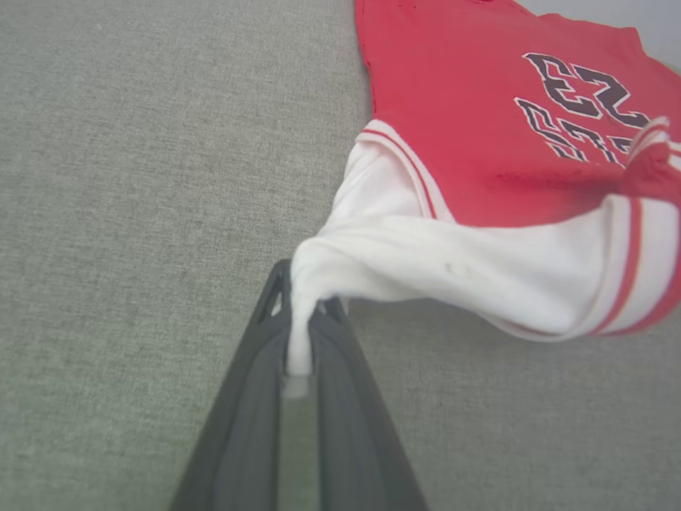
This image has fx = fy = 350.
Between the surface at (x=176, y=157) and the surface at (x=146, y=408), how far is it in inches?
around 4.1 inches
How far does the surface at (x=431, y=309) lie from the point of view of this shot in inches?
around 5.7 inches
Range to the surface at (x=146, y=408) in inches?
around 4.3 inches
